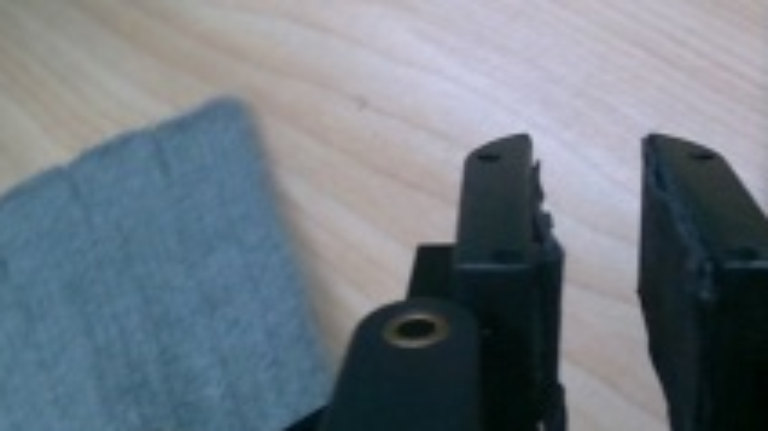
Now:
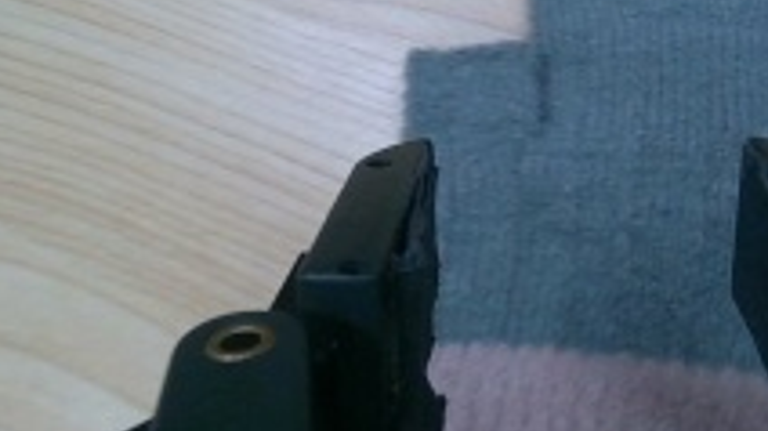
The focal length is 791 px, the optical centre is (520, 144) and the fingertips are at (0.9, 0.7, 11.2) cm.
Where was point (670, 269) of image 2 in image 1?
out of view
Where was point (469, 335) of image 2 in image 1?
out of view
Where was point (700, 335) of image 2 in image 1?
out of view
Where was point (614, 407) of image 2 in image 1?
out of view
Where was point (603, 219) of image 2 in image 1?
out of view
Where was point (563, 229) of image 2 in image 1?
out of view
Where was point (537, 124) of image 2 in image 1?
out of view
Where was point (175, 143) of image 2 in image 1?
[581, 13]
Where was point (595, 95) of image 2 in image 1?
out of view
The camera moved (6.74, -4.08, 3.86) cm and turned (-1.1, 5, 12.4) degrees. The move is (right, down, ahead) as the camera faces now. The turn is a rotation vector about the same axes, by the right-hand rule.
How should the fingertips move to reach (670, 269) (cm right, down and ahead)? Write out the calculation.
In image 1: out of view, so can't triangulate
Estimated depth ~ 13.2 cm
Right of the camera = (x - centre x) * depth / focal length = (670 - 520) * 13.2 / 791 = 2.5 cm
Down from the camera = (y - centre y) * depth / focal length = (269 - 144) * 13.2 / 791 = 2.1 cm
From the fingertips = (right, down, depth) - fingertips = (2.5, 2.1, 13.2) - (0.9, 0.7, 11.2) = (1.6, 1.4, 2.0) cm
Between the fingers? no
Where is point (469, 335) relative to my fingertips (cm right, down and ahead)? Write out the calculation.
In image 1: out of view, so can't triangulate
Estimated depth ~ 13.2 cm
Right of the camera = (x - centre x) * depth / focal length = (469 - 520) * 13.2 / 791 = -0.9 cm
Down from the camera = (y - centre y) * depth / focal length = (335 - 144) * 13.2 / 791 = 3.2 cm
From the fingertips = (right, down, depth) - fingertips = (-0.9, 3.2, 13.2) - (0.9, 0.7, 11.2) = (-1.8, 2.5, 2.0) cm
Between the fingers? no
